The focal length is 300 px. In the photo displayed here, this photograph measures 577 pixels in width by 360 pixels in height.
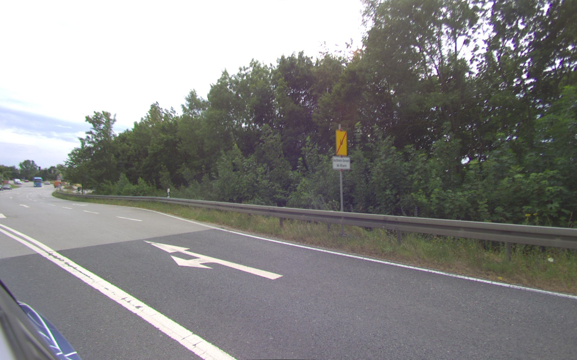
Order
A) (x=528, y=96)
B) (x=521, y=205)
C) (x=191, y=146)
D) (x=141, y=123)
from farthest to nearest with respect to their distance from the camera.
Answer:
(x=141, y=123)
(x=191, y=146)
(x=528, y=96)
(x=521, y=205)

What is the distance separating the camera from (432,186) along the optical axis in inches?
334

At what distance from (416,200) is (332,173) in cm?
293

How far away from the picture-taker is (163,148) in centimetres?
3398

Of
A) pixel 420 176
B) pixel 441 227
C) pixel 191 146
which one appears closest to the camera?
pixel 441 227

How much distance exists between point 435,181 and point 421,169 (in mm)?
604

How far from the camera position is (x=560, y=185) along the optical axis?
243 inches

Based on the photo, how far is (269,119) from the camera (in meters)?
22.0

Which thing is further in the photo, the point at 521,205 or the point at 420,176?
the point at 420,176

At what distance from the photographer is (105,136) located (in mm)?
36304

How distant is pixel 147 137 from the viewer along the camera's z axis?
37.9m

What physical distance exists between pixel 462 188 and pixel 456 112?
10299mm

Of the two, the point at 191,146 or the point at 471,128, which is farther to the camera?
the point at 191,146

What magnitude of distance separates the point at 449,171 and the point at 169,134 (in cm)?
3271

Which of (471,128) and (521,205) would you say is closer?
(521,205)

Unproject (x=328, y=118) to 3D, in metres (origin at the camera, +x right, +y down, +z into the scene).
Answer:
(2.45, -3.25, 16.55)

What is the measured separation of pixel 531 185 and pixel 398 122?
417 inches

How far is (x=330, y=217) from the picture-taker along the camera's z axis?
7661 millimetres

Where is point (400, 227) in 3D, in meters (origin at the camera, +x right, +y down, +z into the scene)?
(2.45, 0.99, 6.33)

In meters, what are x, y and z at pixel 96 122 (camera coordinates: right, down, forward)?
(-23.83, -6.97, 38.01)

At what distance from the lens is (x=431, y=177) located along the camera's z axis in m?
8.65

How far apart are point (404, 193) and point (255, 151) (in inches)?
569

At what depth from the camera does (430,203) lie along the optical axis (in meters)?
7.64
